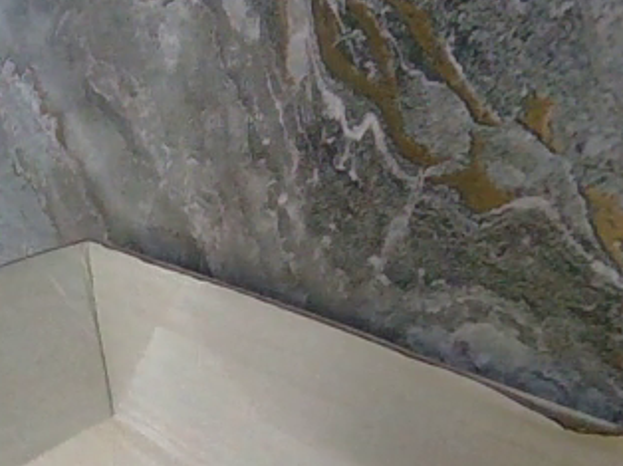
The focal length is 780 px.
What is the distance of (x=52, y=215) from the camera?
16.4 centimetres

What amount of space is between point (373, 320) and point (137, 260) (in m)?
0.051

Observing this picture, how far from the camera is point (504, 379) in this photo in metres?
0.085

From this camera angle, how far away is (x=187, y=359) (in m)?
0.128

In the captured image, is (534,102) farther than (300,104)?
No

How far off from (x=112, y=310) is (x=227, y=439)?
0.035 meters

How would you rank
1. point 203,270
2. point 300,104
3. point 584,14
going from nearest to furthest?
point 584,14
point 300,104
point 203,270

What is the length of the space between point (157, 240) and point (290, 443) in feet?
0.141

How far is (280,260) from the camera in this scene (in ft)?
0.361

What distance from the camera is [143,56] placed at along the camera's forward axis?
12.7cm

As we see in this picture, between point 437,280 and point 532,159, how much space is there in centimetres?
1.9

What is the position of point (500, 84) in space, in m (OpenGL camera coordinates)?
(0.019, 0.015, -0.080)

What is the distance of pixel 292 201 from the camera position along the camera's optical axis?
106 mm

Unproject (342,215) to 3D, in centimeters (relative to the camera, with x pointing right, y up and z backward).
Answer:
(0.4, 0.2, -10.0)

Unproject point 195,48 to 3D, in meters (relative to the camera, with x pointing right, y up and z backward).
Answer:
(-0.017, 0.027, -0.117)

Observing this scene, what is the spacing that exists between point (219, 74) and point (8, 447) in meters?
0.076

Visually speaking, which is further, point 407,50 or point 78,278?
point 78,278

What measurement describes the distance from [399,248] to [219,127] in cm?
3.7

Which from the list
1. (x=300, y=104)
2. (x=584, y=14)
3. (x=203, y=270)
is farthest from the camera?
(x=203, y=270)

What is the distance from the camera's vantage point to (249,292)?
0.115 m

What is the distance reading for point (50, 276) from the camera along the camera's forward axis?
138 millimetres

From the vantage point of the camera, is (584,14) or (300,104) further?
(300,104)

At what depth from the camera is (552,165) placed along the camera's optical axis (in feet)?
0.253
